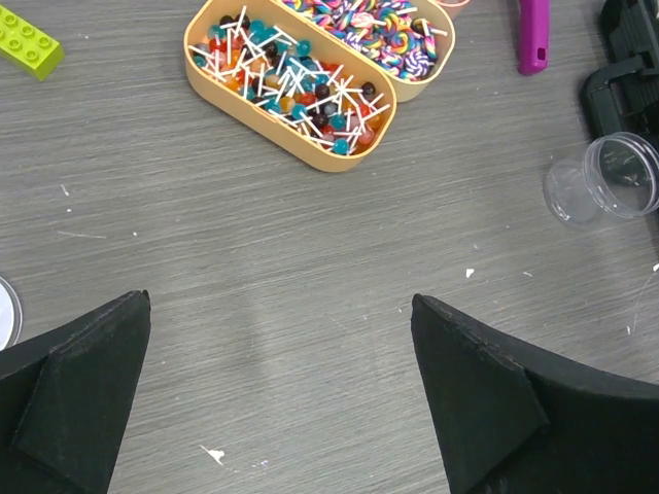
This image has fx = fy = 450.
<question>Using depth, how far is the spot at column 358, row 292 from the spot at column 216, row 307?
a) 0.25 m b) 0.03 m c) 0.13 m d) 0.06 m</question>
<answer>c) 0.13 m</answer>
<question>Is the camera more than 0.2 m away from the spot at column 216, row 307?
a) No b) Yes</question>
<answer>b) Yes</answer>
<question>When you look at this picture and think about how far things are from the camera, which would you say is nearer, the spot at column 461, row 279 or the spot at column 99, row 435?
a) the spot at column 99, row 435 b) the spot at column 461, row 279</question>
<answer>a) the spot at column 99, row 435</answer>
<question>Taking depth into account, what's the distance between the spot at column 482, row 329 and the spot at column 277, row 361?
a) 0.60 m b) 0.28 m</question>
<answer>b) 0.28 m</answer>
<question>What's the distance from my viewpoint to the spot at column 458, row 364?
a) 0.07 m b) 0.11 m</question>
<answer>b) 0.11 m</answer>
<question>I'd like the distance from the camera to the spot at column 277, row 361.
a) 0.37 m b) 0.17 m c) 0.08 m</question>
<answer>a) 0.37 m</answer>
<question>I'm checking: the spot at column 482, row 329 further than 0.081 m from the camera?
a) Yes b) No</question>
<answer>a) Yes</answer>
